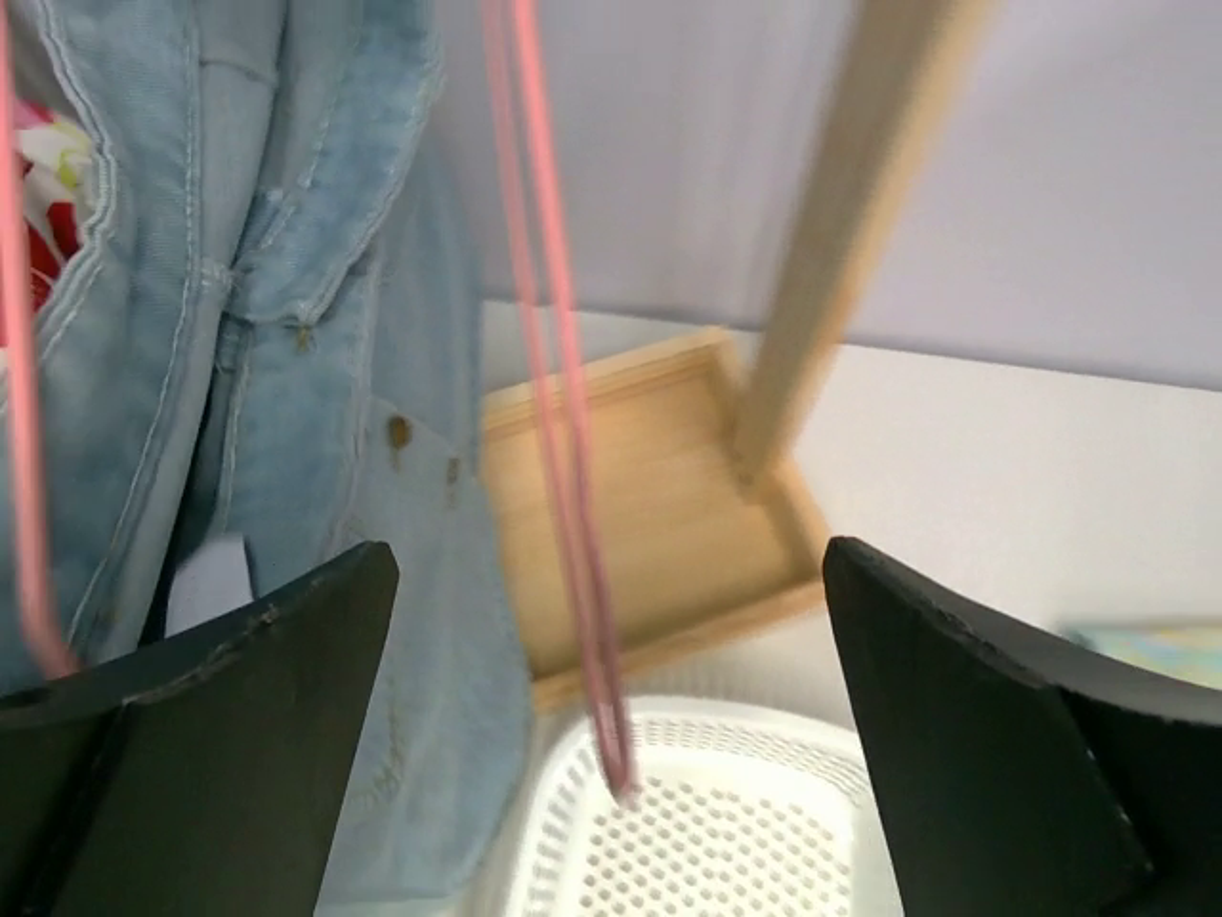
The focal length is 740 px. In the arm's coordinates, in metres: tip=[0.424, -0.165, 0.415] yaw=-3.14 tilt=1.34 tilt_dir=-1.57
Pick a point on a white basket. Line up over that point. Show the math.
White basket: at (753, 820)
Where the gripper would land: (610, 718)
Error right in the picture ≈ 0.094 m
Error up in the picture ≈ -0.061 m
Picture right, in the arm's axes = (cos(yaw), sin(yaw)) = (cos(-3.14), sin(-3.14)) = (-1.000, -0.002)
Picture up, in the arm's axes = (-sin(yaw), cos(yaw)) = (0.002, -1.000)
Move = error right × picture right + error up × picture up = 0.094 × (-1.000, -0.002) + (-0.061) × (0.002, -1.000) = (-0.094, 0.061) m
Target = tip + move = (0.424, -0.165) + (-0.094, 0.061) = (0.330, -0.104) m
Distance to move = √((-0.094)² + 0.061²) = 0.112 m
Lined up before moving (within 0.02 m)? 0.112 ≥ 0.02, so no
